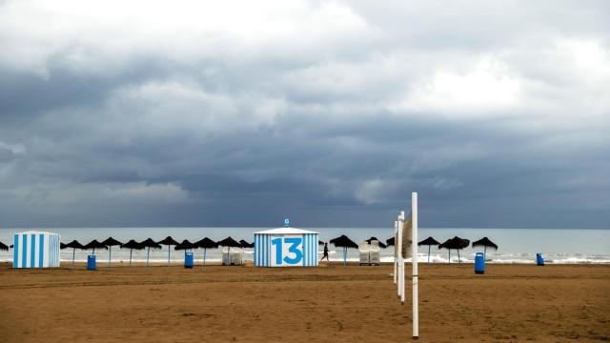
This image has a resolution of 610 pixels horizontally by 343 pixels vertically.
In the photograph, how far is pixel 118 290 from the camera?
2381 centimetres

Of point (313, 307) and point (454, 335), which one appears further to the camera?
point (313, 307)

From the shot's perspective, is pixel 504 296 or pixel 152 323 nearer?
pixel 152 323

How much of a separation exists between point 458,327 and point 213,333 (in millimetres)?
4865

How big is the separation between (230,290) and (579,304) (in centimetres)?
1086

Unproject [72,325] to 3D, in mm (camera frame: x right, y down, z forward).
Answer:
(-4744, 3146, 14680)

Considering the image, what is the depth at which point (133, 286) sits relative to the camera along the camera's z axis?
25.8 metres

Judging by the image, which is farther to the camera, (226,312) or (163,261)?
(163,261)

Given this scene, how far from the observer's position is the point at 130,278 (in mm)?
30938

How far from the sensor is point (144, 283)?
27609 millimetres

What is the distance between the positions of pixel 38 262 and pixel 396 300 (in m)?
27.1

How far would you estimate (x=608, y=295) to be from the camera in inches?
853

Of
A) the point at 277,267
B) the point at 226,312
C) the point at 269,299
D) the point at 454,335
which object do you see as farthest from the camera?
the point at 277,267

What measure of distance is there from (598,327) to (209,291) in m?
12.7

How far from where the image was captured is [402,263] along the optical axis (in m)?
18.3

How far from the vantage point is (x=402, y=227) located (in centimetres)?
1700

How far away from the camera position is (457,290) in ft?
77.3

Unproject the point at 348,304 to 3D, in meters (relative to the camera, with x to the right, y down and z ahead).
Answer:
(1.13, 3.48, 18.78)

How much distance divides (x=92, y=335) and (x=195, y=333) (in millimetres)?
1876

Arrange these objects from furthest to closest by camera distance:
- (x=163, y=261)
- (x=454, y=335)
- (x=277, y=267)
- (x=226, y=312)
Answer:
(x=163, y=261), (x=277, y=267), (x=226, y=312), (x=454, y=335)

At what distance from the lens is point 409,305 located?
728 inches

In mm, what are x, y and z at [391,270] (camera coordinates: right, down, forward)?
(4755, 5438, 39594)

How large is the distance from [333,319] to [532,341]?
4540 mm
